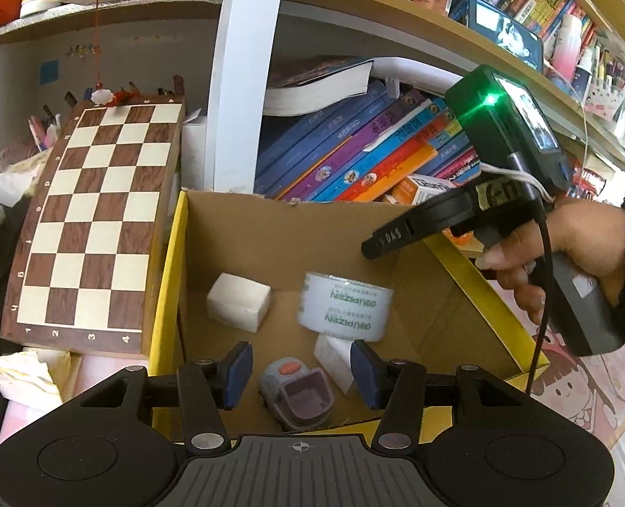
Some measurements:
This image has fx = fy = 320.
Between the spot at 199,199 and the spot at 175,260, how far is it?
(A) 16 inches
(B) 3 inches
(C) 8 inches
B
How far is the spot at 404,88 from me, looking through this camera?
(A) 26 inches
(B) 46 inches
(C) 81 inches
(D) 15 inches
D
how far is it the spot at 404,88 to the spot at 475,320
(A) 12 inches
(B) 20 inches
A
Find the difference in distance from the camera, the spot at 467,49 versus the spot at 199,199. (in inches) Roughly is fine.
2 inches
Which is closer: the spot at 175,260, the spot at 481,217?
(A) the spot at 175,260
(B) the spot at 481,217
B
Tell me how far into the scene the spot at 475,320 sits, measured from the camera.
(A) 9 inches
(B) 18 inches
A
